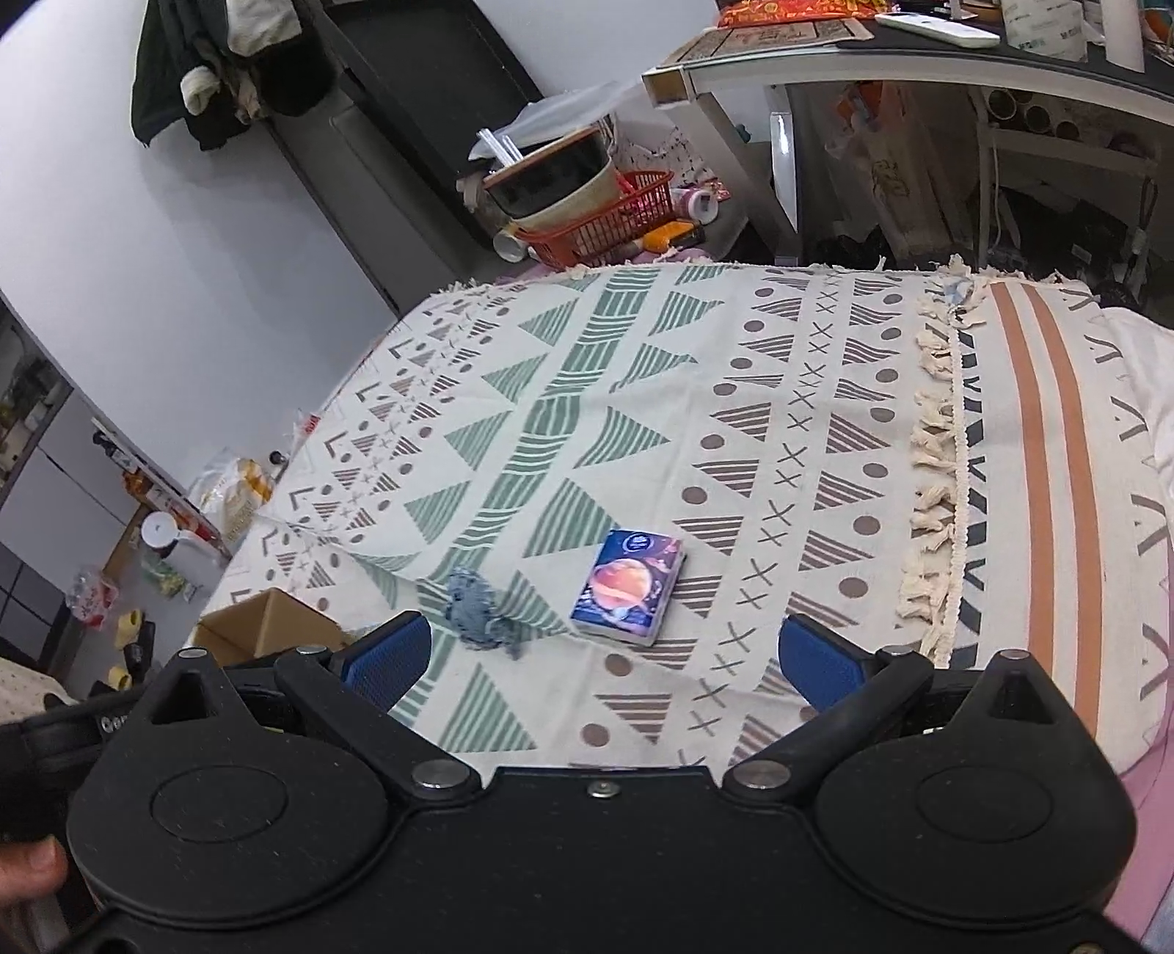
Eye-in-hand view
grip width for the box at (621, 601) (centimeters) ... 5.1
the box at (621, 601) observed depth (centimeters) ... 31.8
